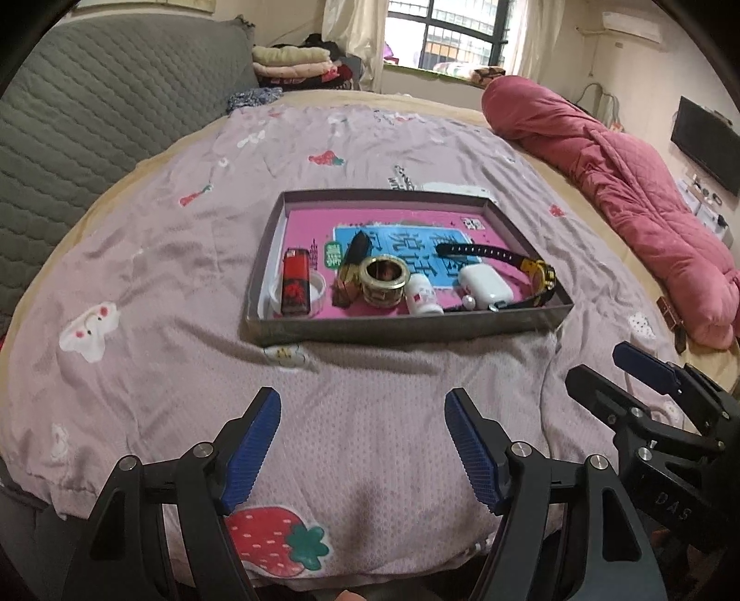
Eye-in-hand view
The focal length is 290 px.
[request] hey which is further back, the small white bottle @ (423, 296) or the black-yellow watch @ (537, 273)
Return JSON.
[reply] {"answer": "black-yellow watch"}
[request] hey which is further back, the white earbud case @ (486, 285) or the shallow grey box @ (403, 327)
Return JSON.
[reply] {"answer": "white earbud case"}
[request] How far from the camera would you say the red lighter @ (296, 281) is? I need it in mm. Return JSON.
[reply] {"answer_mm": 225}
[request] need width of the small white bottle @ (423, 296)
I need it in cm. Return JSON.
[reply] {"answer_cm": 2.5}
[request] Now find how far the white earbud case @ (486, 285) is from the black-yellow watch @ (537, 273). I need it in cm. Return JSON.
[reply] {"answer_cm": 7.1}
